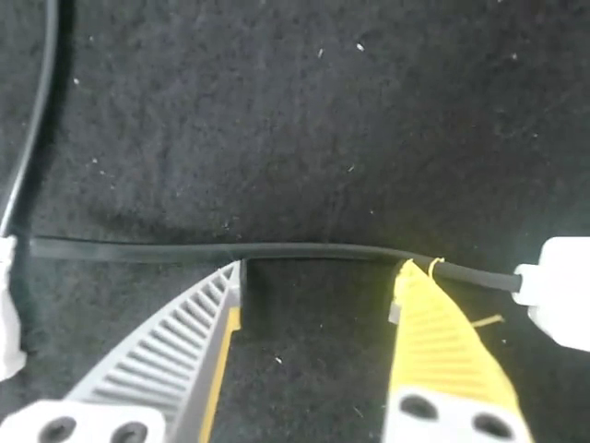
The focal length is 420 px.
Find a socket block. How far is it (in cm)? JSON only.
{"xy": [561, 291], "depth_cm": 11.2}
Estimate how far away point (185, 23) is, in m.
0.11
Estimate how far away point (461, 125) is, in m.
0.12
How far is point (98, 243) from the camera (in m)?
0.11
